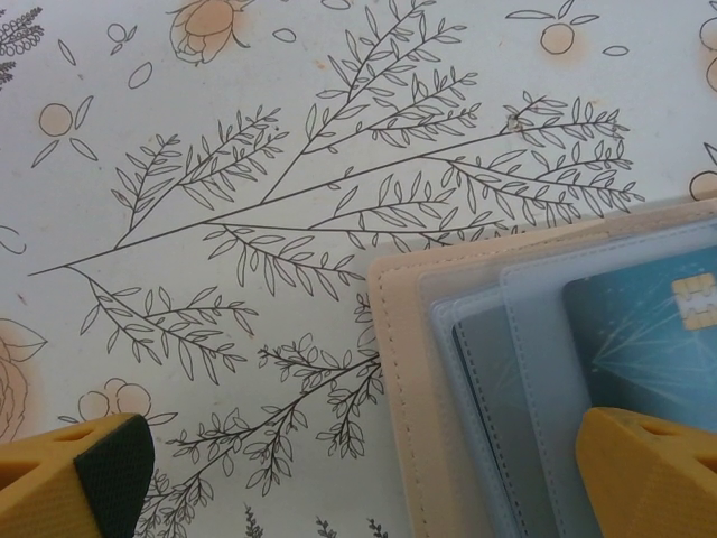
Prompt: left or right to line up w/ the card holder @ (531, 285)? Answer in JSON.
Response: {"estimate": "right"}

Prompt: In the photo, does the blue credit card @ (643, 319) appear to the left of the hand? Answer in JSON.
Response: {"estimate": false}

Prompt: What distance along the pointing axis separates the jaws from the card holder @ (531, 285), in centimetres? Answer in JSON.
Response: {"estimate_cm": 2.1}

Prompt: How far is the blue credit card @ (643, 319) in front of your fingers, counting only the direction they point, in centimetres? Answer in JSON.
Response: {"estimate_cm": 1.5}

